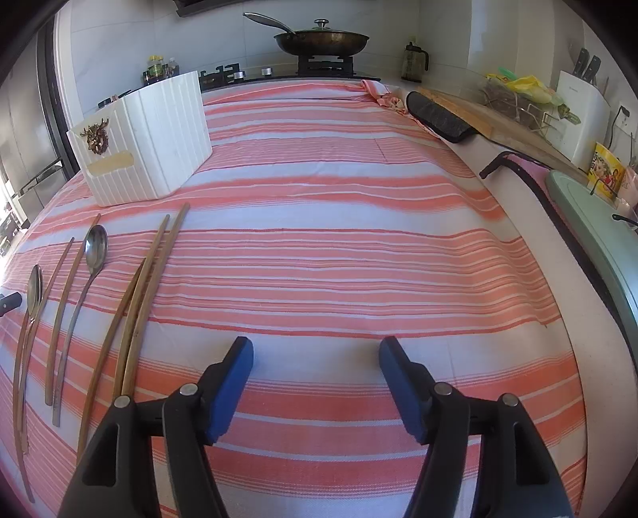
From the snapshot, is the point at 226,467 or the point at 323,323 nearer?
the point at 226,467

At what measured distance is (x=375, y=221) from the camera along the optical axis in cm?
17.9

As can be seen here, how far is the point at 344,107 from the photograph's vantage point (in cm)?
42.7

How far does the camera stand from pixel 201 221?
0.187 m

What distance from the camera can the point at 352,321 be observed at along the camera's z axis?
0.424 feet

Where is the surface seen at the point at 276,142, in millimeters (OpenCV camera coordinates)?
(-50, -177, 288)

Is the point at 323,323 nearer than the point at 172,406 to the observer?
No

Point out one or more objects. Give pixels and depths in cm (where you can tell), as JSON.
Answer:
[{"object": "green tray", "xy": [598, 223]}, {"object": "dark mat", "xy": [439, 114], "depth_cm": 27.9}, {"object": "lidded pan", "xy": [321, 40]}, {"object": "spoons", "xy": [35, 287]}]

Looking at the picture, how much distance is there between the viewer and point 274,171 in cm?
23.2

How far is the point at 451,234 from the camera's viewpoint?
0.169 m

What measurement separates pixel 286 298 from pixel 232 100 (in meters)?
0.582

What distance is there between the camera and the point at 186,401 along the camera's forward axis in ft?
0.212

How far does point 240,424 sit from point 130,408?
0.054 meters

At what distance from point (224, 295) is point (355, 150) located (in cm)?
22.4

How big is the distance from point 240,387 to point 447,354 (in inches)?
4.12

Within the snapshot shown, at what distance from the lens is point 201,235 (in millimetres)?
176

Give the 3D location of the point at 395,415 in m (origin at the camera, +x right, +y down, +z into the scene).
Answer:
(0.038, 0.065, 0.097)

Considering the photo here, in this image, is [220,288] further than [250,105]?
No
